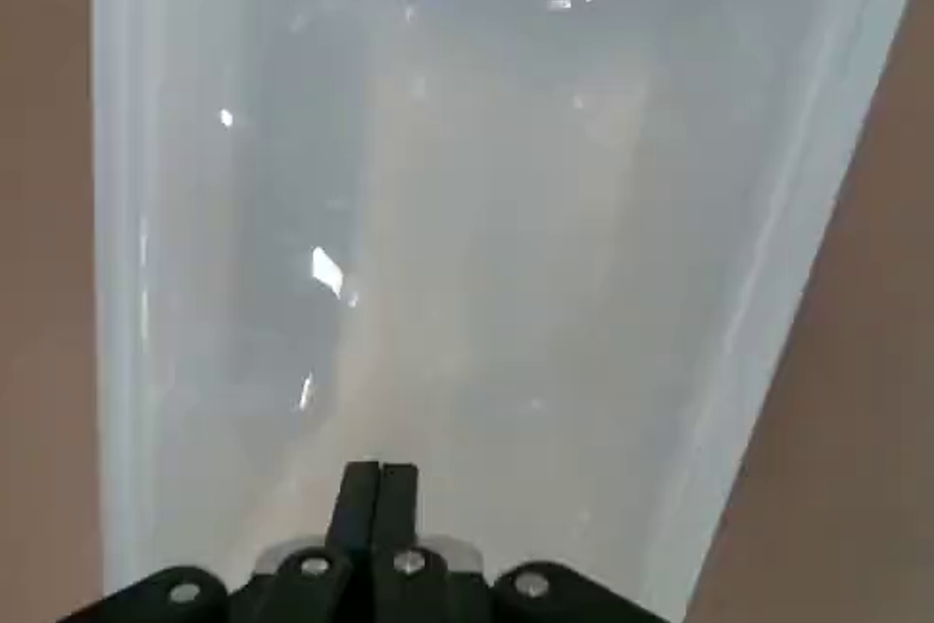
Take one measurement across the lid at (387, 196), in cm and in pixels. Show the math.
Physical size ≈ 27.5 cm
Opposite edges: (95, 196), (835, 196)
Apparent size = 835 - 95 = 740 px
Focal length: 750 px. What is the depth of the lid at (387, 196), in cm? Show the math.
Distance = focal length * physical size / apparent size = 750 * 27.5 / 740 = 27.9 cm
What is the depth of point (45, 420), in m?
0.327
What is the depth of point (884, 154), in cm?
26.5
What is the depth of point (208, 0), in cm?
25.2
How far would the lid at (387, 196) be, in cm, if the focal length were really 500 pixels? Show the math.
Distance = focal length * physical size / apparent size = 500 * 27.5 / 740 = 18.6 cm
